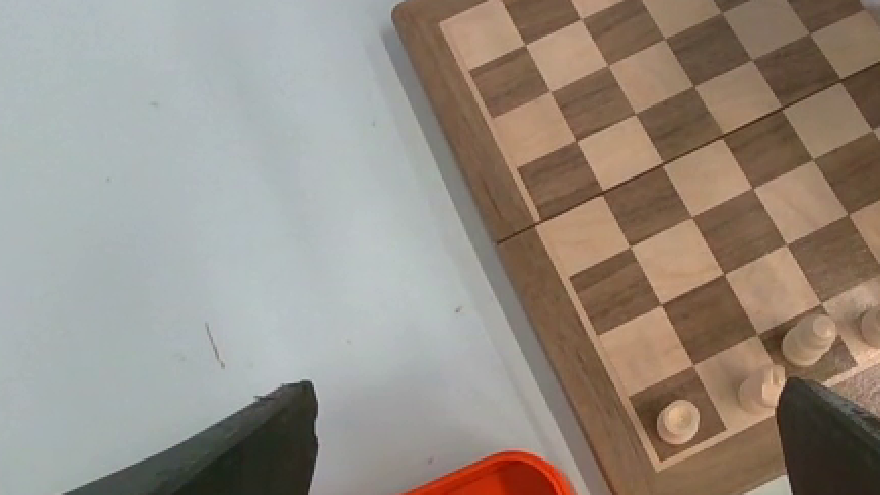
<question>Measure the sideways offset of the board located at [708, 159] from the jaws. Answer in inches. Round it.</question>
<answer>About 3 in to the right.</answer>
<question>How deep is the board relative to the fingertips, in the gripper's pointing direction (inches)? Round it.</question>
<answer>Approximately 8 in.</answer>
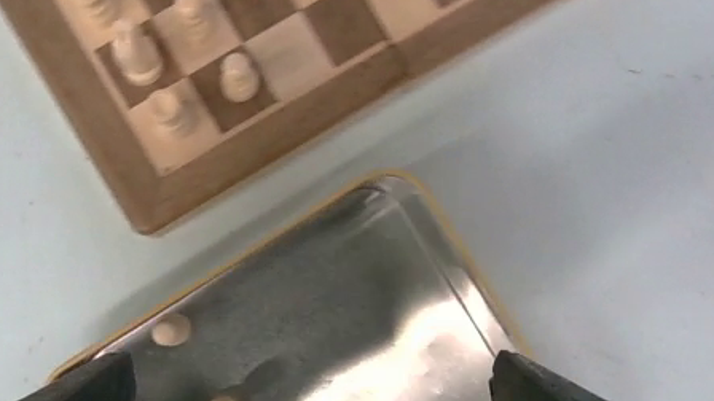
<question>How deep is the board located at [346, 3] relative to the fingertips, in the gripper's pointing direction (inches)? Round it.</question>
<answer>Approximately 8 in.</answer>
